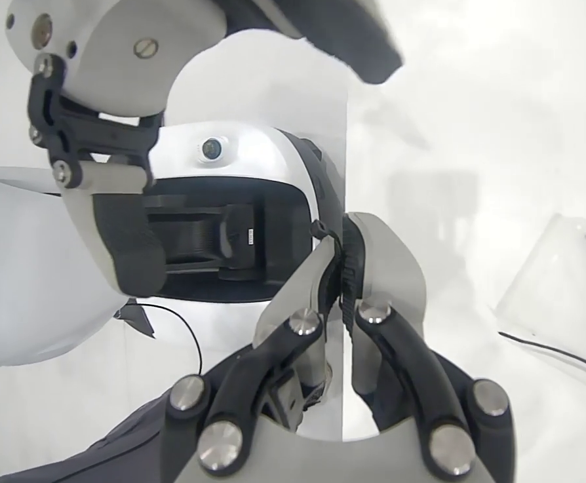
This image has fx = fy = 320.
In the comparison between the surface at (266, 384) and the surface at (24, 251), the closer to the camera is the surface at (266, 384).
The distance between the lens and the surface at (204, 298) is 0.83 metres.
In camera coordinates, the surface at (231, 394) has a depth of 0.07 metres.
